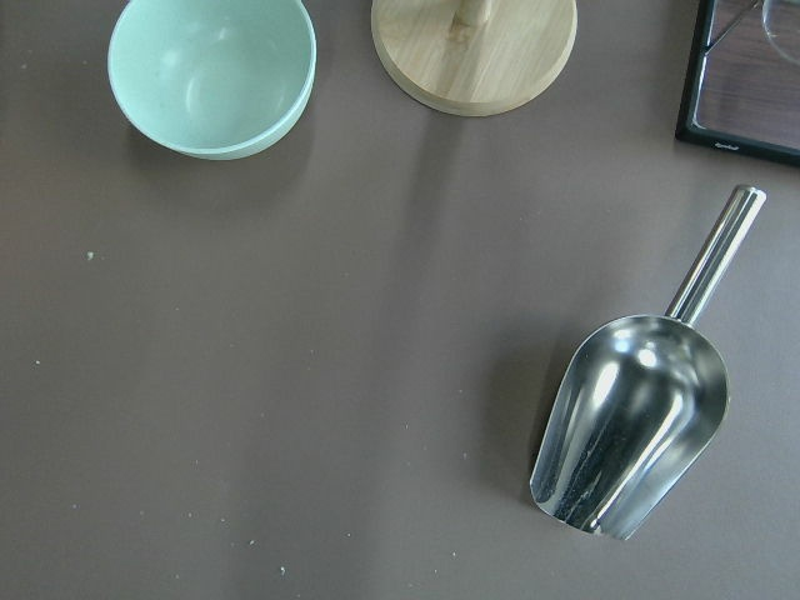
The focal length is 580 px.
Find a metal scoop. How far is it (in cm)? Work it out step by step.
Location: (640, 405)
Edge pixels: (577, 527), (748, 186)
Size in the image = sqrt((748 - 577)^2 + (527 - 186)^2) = 381 px
Actual size: about 23.7 cm
Distance = focal length * actual size / size in the image = 580 * 23.7 / 381 = 36.1 cm
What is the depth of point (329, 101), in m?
0.426
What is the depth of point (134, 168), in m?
0.421
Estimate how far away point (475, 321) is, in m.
0.401
